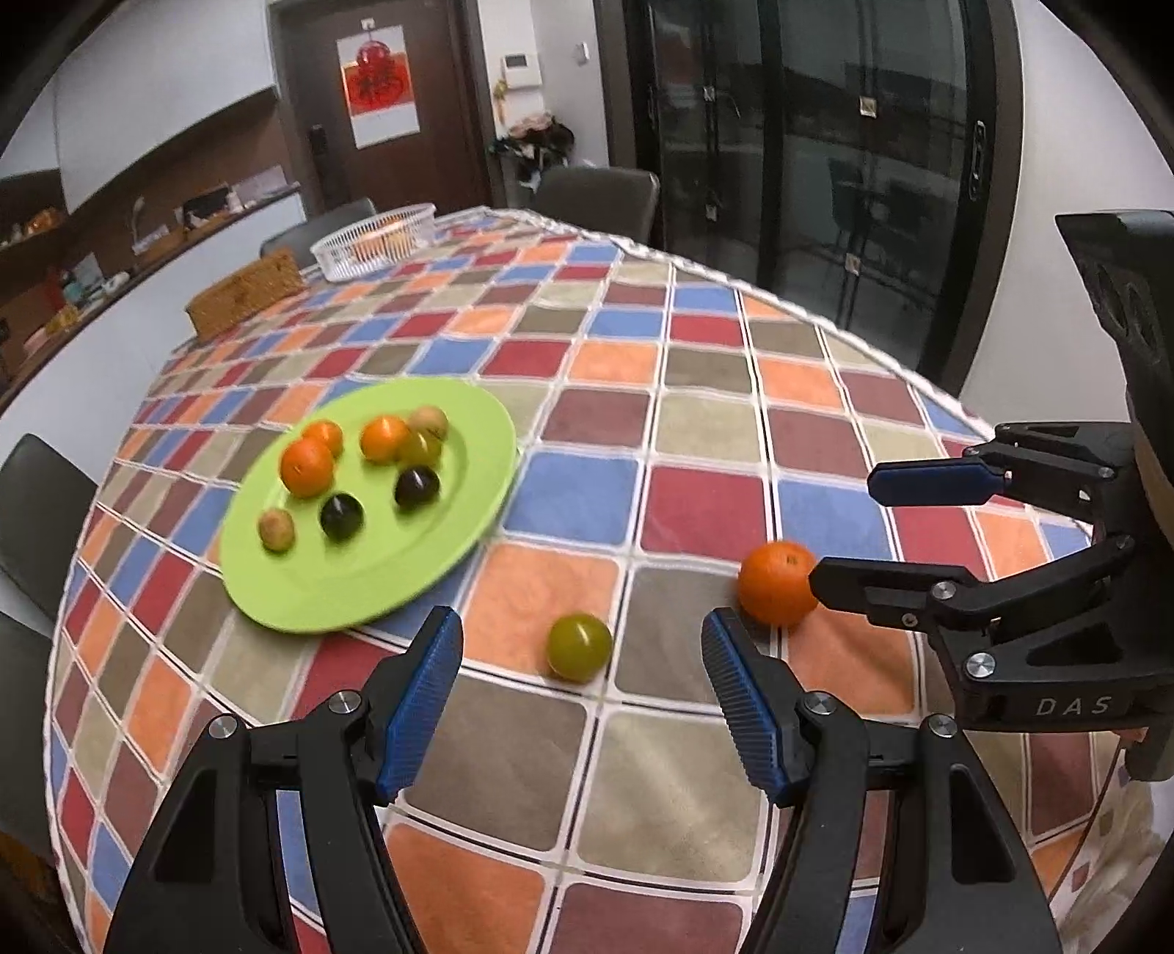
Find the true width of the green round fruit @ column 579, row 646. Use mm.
27 millimeters.

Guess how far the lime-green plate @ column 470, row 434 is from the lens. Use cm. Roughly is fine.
29 centimeters.

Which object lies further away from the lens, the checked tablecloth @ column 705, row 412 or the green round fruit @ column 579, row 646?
The checked tablecloth.

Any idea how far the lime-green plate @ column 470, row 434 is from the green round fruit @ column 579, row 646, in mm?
168 millimeters.

